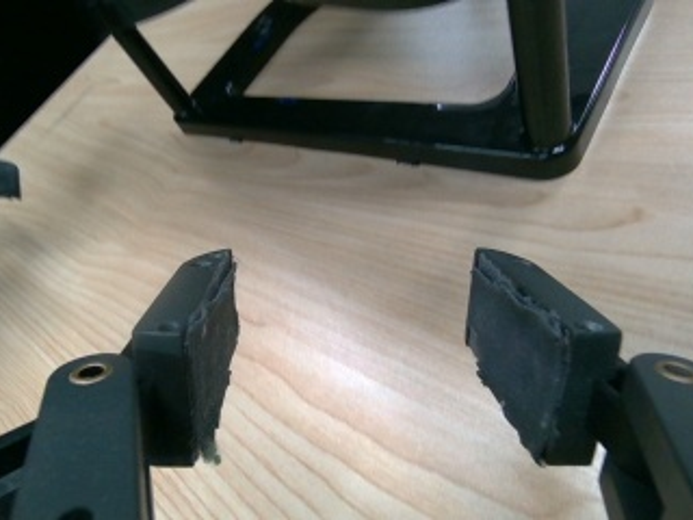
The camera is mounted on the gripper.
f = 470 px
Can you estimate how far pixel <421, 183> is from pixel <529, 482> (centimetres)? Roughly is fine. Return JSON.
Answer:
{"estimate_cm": 13}
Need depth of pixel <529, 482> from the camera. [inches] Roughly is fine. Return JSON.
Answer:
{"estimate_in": 5}
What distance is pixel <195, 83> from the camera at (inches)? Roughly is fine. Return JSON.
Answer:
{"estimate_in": 15}
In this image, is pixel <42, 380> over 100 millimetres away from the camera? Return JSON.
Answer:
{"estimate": true}
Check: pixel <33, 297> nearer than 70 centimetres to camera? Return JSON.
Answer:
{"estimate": true}
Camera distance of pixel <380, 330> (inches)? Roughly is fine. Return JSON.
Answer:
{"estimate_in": 7}
